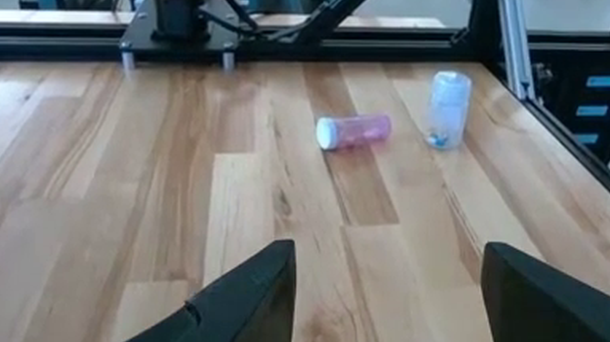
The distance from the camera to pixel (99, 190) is 0.387m.
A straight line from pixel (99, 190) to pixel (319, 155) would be 0.170m long.
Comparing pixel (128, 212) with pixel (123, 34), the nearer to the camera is pixel (128, 212).
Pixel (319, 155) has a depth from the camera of 0.436m.
